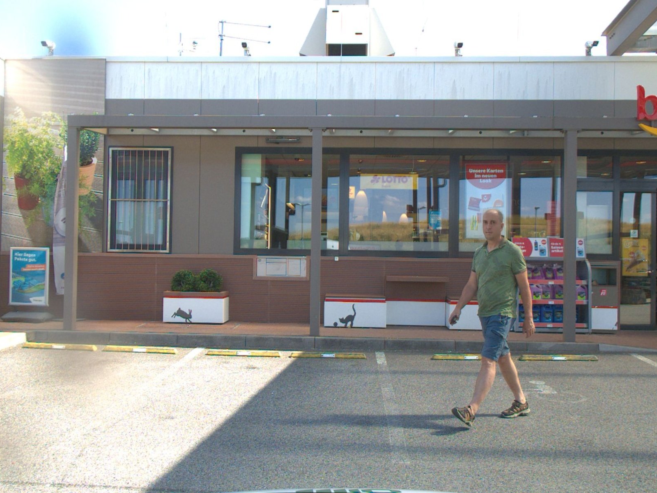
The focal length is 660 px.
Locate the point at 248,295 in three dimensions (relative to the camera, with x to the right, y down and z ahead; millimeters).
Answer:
(-1362, 790, 11257)

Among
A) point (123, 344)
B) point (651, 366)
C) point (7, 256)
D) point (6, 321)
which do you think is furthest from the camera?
point (7, 256)

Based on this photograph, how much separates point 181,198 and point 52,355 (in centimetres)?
366

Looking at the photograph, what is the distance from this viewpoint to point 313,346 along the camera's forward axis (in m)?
9.42

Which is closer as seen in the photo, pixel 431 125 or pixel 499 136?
pixel 431 125

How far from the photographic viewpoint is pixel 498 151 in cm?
1119

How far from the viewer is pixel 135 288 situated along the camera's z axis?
11332mm

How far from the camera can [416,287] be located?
11169 mm

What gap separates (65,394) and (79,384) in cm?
50

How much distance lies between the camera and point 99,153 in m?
11.4

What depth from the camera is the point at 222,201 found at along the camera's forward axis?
11.3 metres

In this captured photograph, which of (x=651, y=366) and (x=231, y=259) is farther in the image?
(x=231, y=259)

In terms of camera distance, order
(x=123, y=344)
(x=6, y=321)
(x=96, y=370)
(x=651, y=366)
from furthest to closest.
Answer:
1. (x=6, y=321)
2. (x=123, y=344)
3. (x=651, y=366)
4. (x=96, y=370)

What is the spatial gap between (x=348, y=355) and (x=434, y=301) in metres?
2.81

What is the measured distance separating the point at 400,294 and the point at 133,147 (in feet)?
17.1

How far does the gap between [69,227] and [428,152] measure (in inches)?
231

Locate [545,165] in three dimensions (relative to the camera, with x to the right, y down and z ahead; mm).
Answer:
(4633, -1642, 14294)

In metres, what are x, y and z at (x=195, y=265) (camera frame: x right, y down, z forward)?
(-2.29, 0.30, 11.33)

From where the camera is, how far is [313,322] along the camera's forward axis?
9619 mm

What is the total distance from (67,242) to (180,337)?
10.2 ft

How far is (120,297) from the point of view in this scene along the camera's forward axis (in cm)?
1128

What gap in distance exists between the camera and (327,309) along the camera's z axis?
1072cm
